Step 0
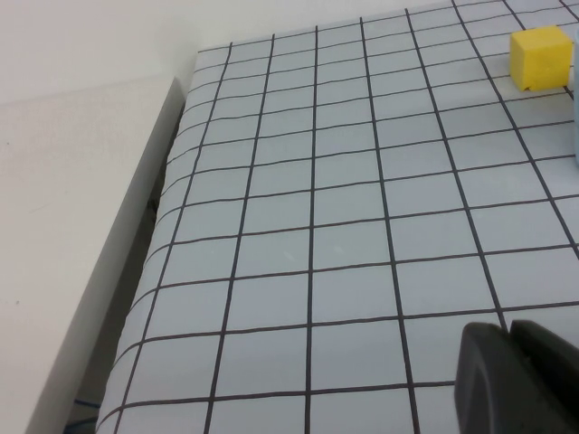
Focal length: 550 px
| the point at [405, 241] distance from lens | 32 cm |
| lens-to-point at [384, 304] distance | 29 cm |
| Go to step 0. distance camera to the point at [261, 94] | 48 cm |
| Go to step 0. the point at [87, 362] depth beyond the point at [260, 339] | 6 cm |
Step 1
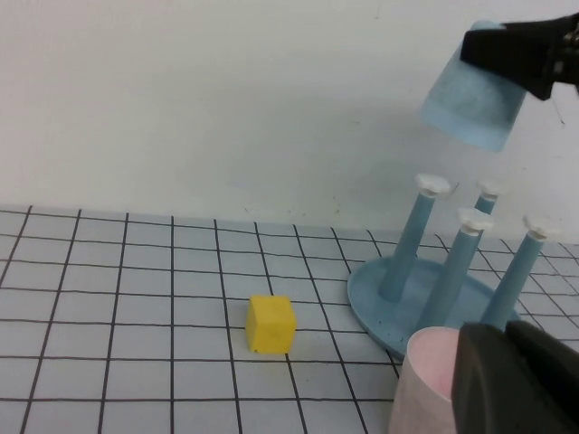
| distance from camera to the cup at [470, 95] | 34 cm |
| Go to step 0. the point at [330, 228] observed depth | 34 cm |
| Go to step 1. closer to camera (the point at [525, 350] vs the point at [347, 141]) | the point at [525, 350] |
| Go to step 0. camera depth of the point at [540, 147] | 36 cm |
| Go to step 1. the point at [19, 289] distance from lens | 44 cm |
